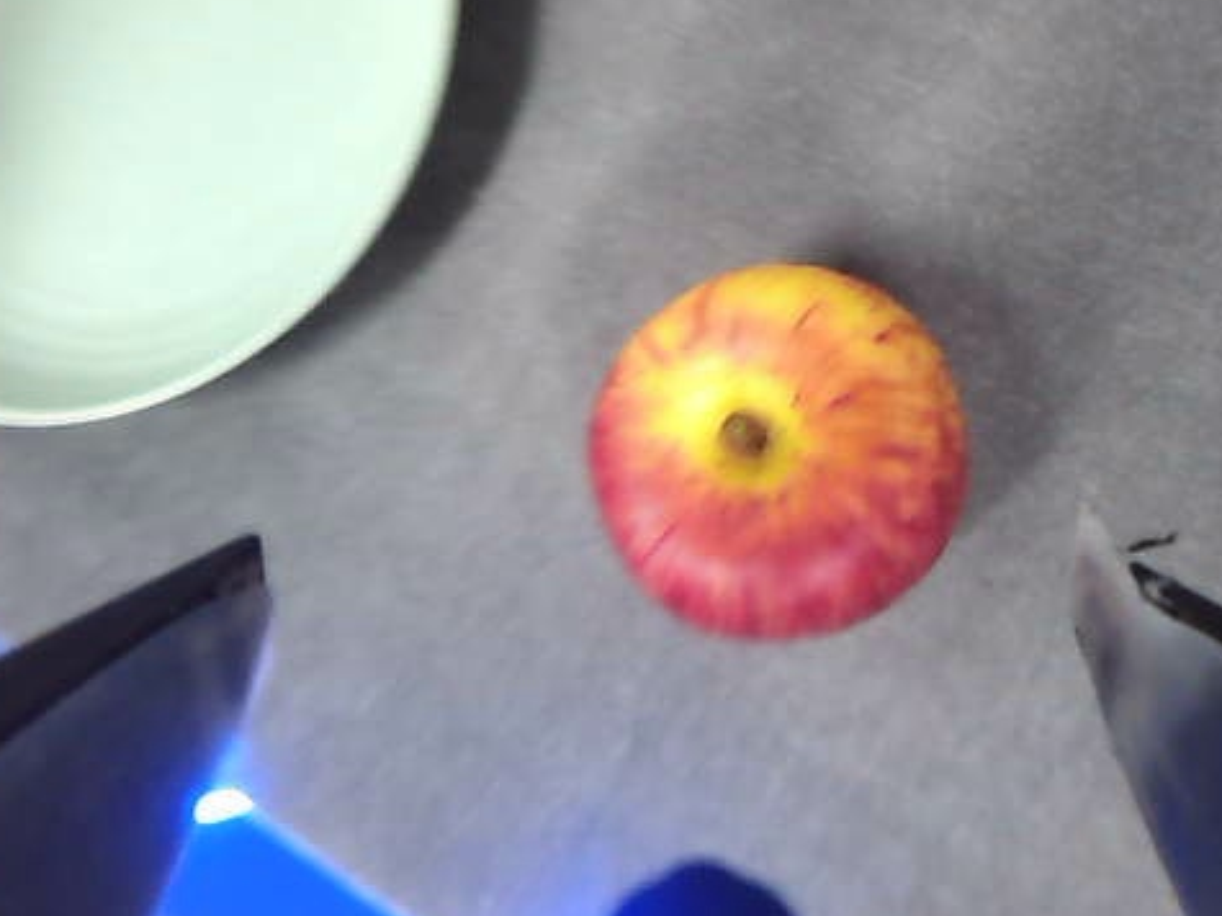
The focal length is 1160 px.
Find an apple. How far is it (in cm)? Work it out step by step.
Location: (775, 428)
Edge pixels: (721, 275), (839, 629)
Size in the image = sqrt((839 - 721)^2 + (629 - 275)^2) = 373 px
Real size ≈ 6.8 cm
Depth = focal length * real size / size in the image = 1160 * 6.8 / 373 = 21.1 cm
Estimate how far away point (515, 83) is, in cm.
29.1
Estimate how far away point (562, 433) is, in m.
0.28
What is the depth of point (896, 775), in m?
0.25
